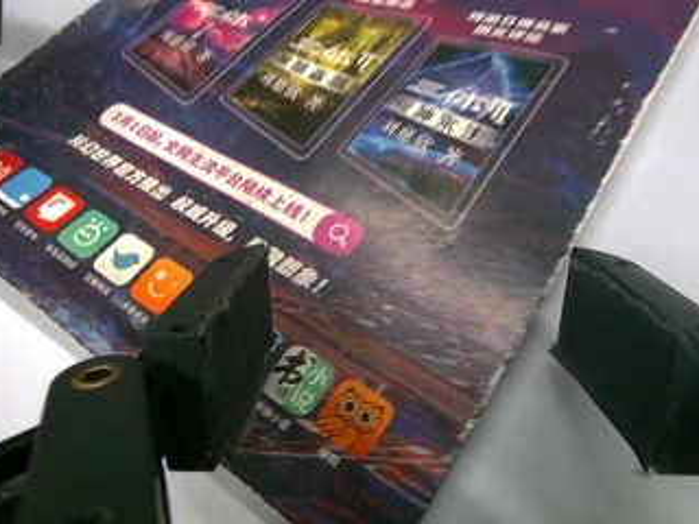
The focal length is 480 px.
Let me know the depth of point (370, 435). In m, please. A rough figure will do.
0.10

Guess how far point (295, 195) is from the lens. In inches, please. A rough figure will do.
5

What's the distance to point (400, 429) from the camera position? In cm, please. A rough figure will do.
10

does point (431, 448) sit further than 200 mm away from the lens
no

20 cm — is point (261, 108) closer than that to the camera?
yes

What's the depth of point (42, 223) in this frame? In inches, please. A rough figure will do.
5

